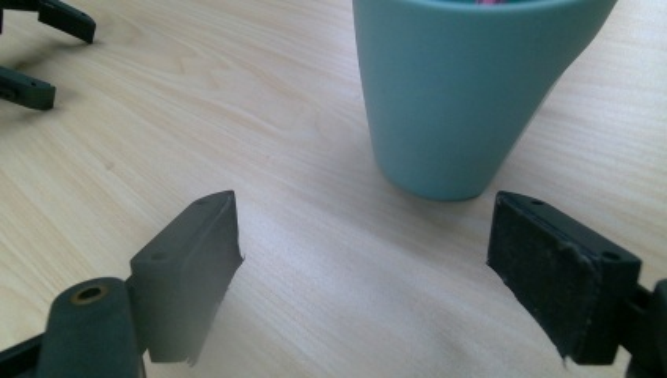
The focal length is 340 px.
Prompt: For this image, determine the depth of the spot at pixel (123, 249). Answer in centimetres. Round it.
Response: approximately 17 centimetres

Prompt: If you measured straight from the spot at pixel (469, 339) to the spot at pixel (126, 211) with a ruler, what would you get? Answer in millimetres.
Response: approximately 183 millimetres

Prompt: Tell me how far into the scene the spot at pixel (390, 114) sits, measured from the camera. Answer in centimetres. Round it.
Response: approximately 14 centimetres

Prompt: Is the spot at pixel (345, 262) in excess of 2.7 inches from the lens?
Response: yes

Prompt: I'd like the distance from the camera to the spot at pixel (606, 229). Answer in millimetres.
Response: approximately 154 millimetres

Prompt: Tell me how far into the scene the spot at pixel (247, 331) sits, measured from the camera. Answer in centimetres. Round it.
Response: approximately 14 centimetres

